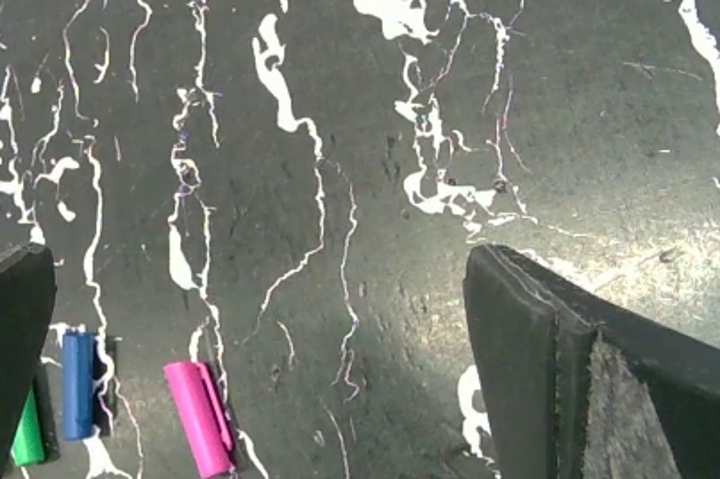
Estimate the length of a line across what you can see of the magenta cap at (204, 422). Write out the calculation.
Actual size ≈ 4.1 cm
Endpoints: (184, 362), (223, 475)
Size in the image = √((223 − 184)² + (475 − 362)²) = 120 px
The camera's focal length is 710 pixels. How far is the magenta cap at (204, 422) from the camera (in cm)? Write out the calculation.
Distance from the camera = focal length × actual size / size in the image = 710 × 4.1 / 120 = 24.3 cm
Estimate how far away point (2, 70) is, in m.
0.344
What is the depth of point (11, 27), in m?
0.349
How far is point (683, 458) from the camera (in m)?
0.069
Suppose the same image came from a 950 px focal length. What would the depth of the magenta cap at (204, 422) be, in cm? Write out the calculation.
Distance from the camera = focal length × actual size / size in the image = 950 × 4.1 / 120 = 32.5 cm
